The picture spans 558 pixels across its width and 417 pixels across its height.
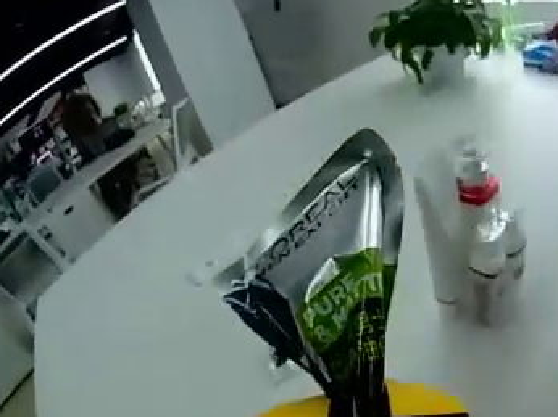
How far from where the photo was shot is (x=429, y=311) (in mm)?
326

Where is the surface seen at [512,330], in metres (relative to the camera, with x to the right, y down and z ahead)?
(0.221, 0.120, 0.258)

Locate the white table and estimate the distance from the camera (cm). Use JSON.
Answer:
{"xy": [154, 342], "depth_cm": 48.2}

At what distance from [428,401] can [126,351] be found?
0.540 metres

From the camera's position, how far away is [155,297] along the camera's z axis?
581 millimetres

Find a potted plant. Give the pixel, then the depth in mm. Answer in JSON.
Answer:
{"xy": [436, 20], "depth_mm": 747}

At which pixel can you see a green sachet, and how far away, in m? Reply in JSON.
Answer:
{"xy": [347, 306], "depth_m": 0.103}

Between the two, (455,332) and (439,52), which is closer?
(455,332)

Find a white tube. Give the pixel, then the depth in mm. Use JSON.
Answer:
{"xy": [437, 237], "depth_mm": 243}

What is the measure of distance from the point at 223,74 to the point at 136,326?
2.673 meters

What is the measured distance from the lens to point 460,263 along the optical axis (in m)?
0.255

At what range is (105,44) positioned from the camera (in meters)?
4.971

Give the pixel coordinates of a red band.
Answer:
(476, 192)

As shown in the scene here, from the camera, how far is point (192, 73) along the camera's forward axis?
104.60 inches

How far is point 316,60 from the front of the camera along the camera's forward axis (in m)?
3.154

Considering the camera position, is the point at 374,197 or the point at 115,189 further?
the point at 115,189

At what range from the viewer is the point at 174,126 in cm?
174.4

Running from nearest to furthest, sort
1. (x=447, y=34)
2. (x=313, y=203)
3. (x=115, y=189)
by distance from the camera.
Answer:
1. (x=313, y=203)
2. (x=447, y=34)
3. (x=115, y=189)

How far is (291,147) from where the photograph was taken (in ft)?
2.908

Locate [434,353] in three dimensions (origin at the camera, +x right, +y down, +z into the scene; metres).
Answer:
(0.146, 0.142, 0.284)

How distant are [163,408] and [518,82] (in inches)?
41.74

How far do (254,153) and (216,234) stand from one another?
1.198ft
